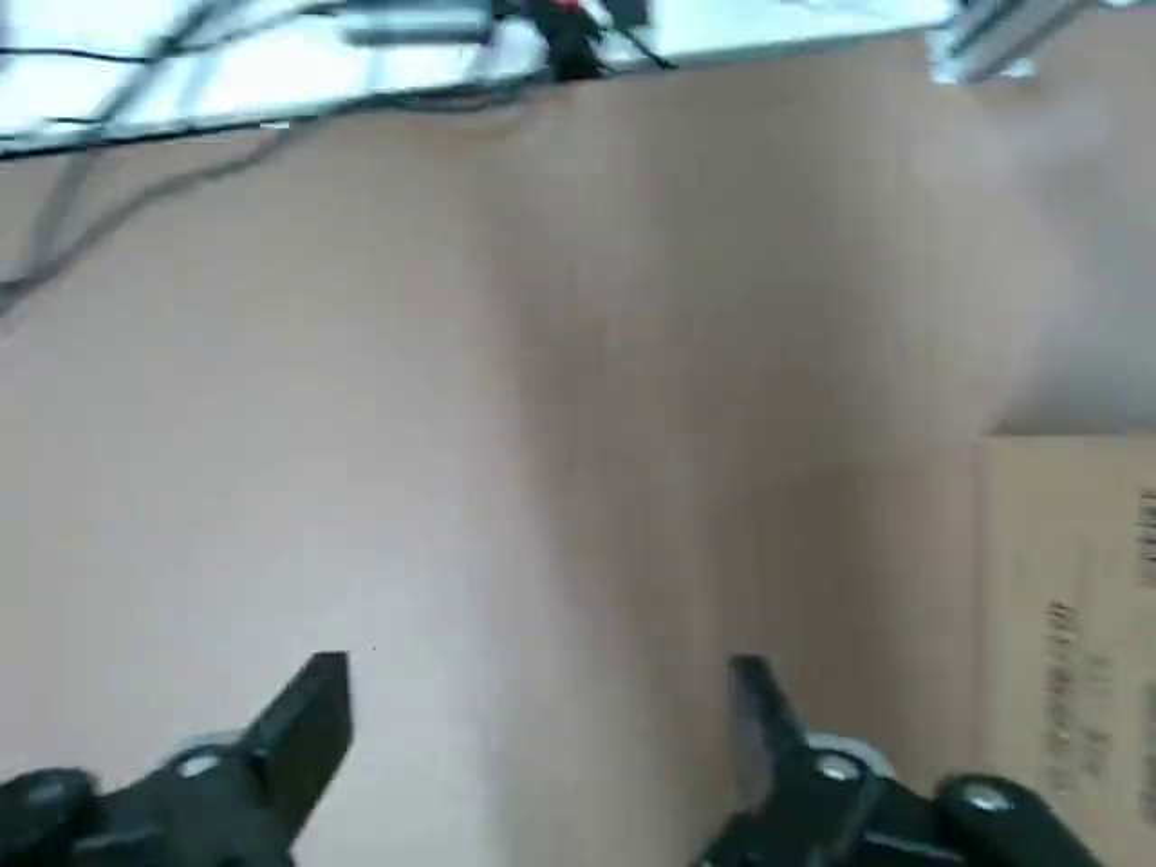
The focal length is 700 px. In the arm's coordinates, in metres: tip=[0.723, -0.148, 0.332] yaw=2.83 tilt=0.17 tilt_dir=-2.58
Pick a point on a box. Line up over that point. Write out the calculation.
Box: at (1070, 522)
Where the gripper would land: (524, 519)
Error right in the image: about 0.352 m
Error up in the image: about -0.001 m
Image right, in the arm's axes = (cos(yaw), sin(yaw)) = (cos(2.83), sin(2.83)) = (-0.952, 0.307)
Image up, in the arm's axes = (-sin(yaw), cos(yaw)) = (-0.307, -0.952)
Move = error right * image right + error up * image up = 0.352 * (-0.952, 0.307) + (-0.001) * (-0.307, -0.952) = (-0.335, 0.109) m
New position = tip + move = (0.723, -0.148) + (-0.335, 0.109) = (0.388, -0.039) m
Length of the move = sqrt((-0.335)^2 + 0.109^2) = 0.352 m
Lined up before the move (within 0.02 m)? 0.352 >= 0.02, so no
